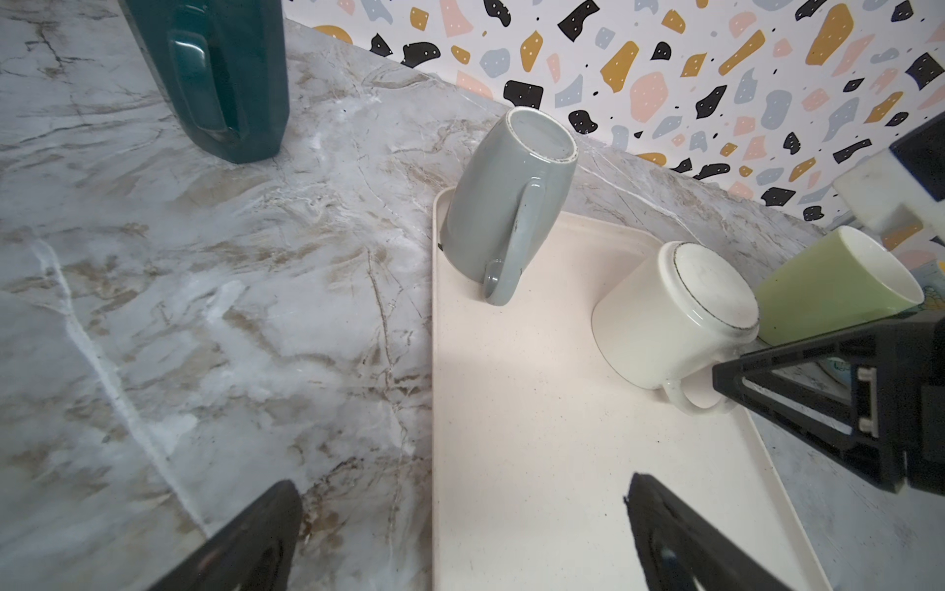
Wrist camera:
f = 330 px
Input: If the gripper's lateral error is its position minus the white mug at pixel x=674, y=321's, with leftward positive in the camera view, is that error negative or positive?
Output: Positive.
Input: To shift a zoomed-in viewing window from the white mug at pixel x=674, y=321 over to the handle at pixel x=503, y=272, would the window move right or left?
Output: Left.
